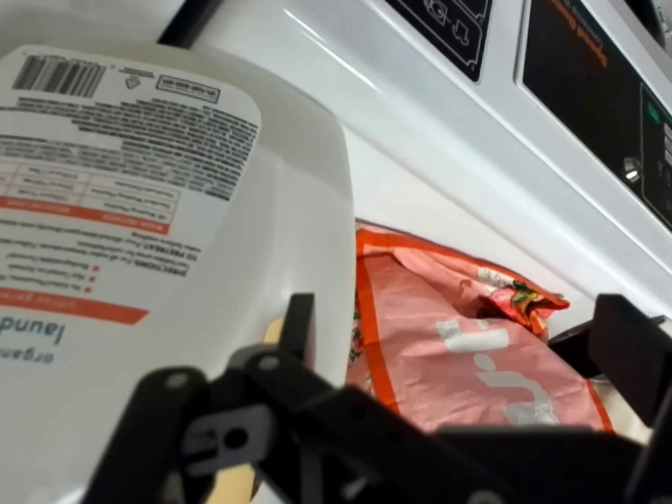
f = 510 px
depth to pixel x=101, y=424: 15.9cm.
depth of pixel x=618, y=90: 42.6cm.
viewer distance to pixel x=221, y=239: 19.6cm.
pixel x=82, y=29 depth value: 24.1cm.
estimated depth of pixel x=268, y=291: 20.9cm.
